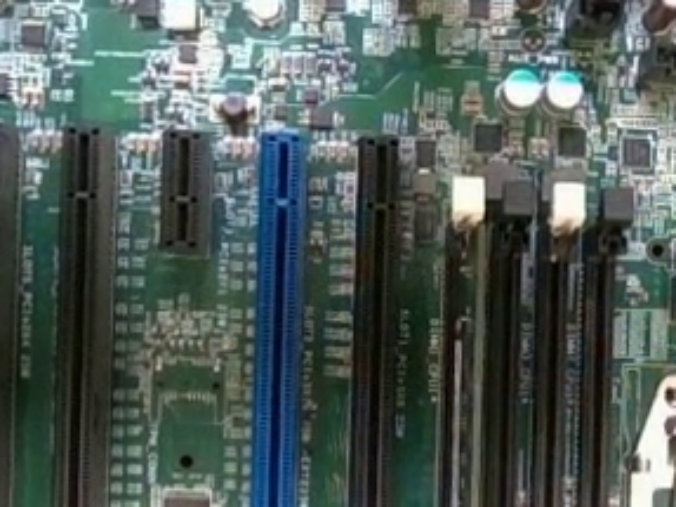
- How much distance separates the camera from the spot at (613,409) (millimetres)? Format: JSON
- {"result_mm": 200}
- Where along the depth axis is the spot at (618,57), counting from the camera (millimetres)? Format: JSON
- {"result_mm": 209}
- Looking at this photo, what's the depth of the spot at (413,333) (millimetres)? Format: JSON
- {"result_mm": 203}
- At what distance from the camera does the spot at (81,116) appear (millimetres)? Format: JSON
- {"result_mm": 209}
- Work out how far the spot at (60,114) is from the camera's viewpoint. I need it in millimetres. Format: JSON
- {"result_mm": 209}
